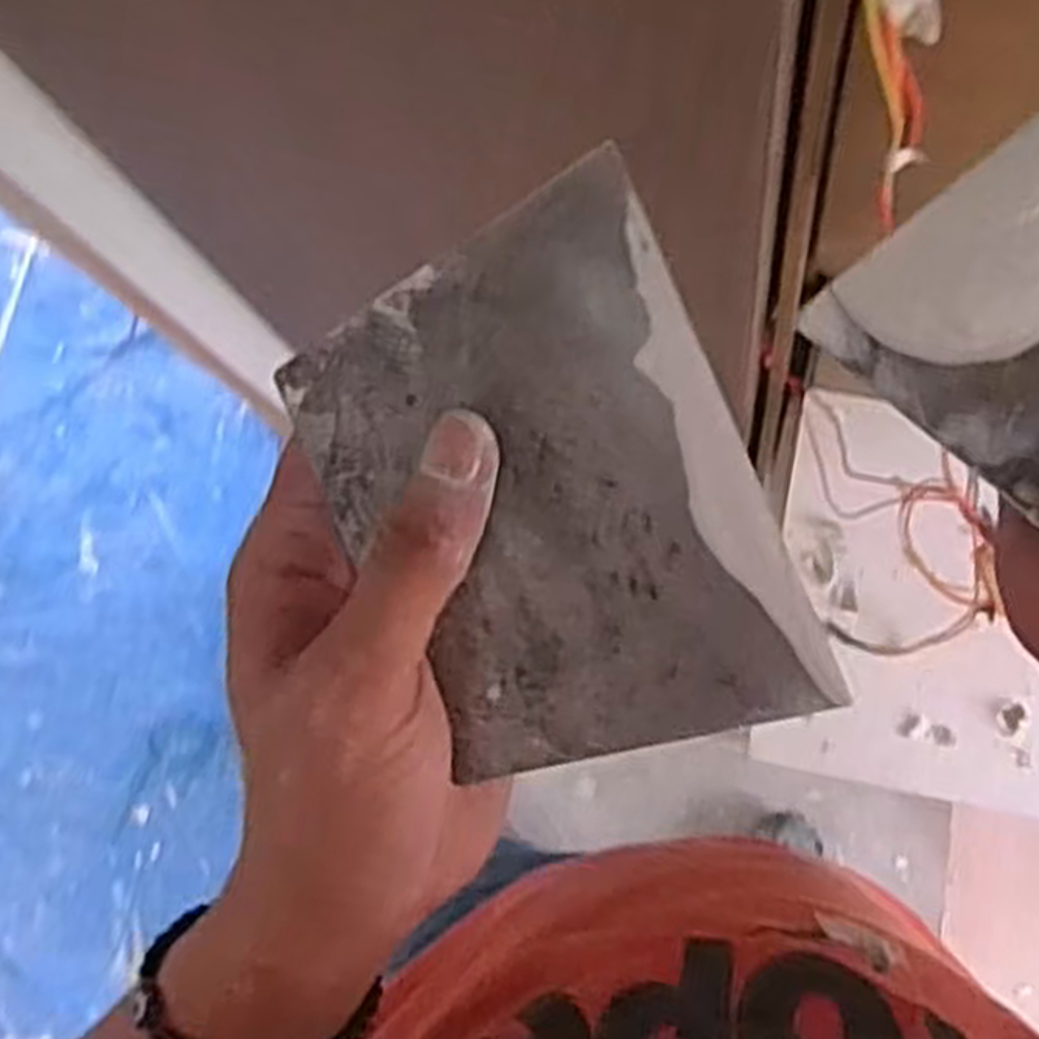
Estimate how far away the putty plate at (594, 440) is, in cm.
29.7
